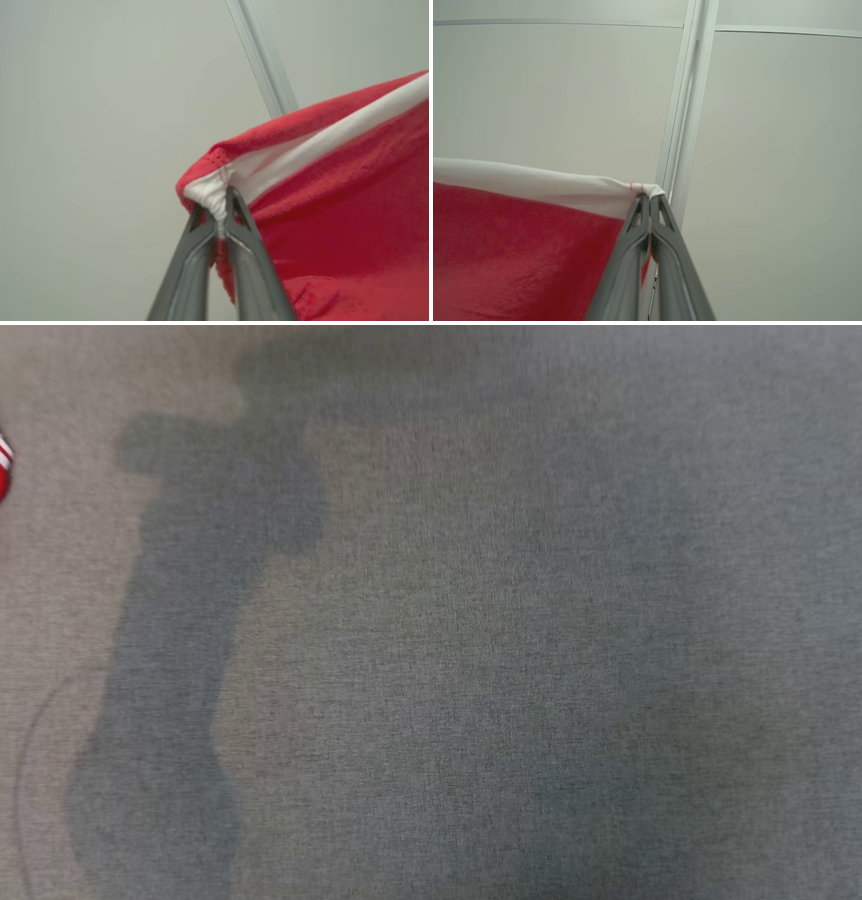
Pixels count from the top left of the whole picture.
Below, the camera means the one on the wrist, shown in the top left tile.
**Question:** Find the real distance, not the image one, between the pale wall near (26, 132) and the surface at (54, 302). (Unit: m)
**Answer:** 0.258

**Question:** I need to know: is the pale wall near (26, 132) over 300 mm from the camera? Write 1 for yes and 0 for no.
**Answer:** 1

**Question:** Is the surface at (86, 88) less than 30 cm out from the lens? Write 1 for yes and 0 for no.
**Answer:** 0

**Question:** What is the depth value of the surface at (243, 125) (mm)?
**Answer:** 470

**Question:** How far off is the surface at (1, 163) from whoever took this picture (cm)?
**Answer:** 36.6

